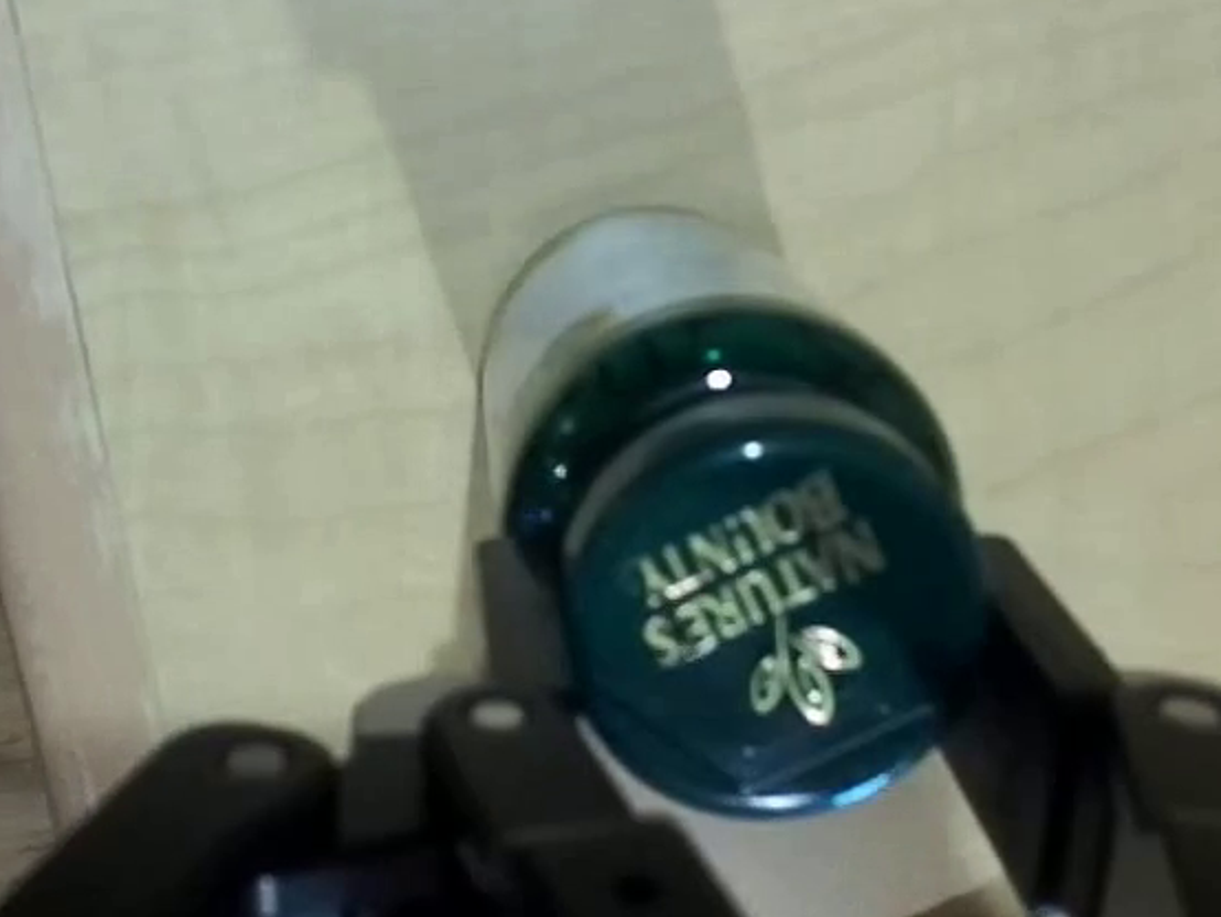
The glossy green cap at x=772, y=567 is approximately 40 millimeters in width.
The picture puts the glossy green cap at x=772, y=567 at a depth of 149 millimeters.
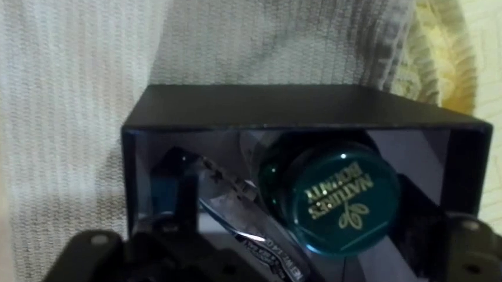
The picture puts the glossy green cap at x=341, y=199 at a depth of 142 millimeters.
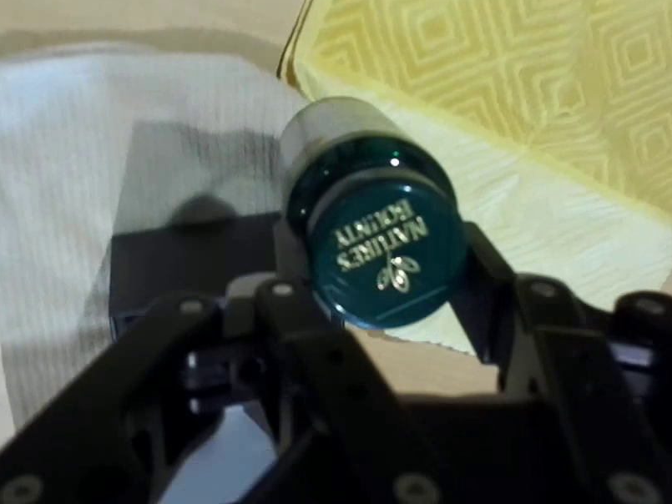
The picture puts the glossy green cap at x=386, y=239 at a depth of 149 millimeters.
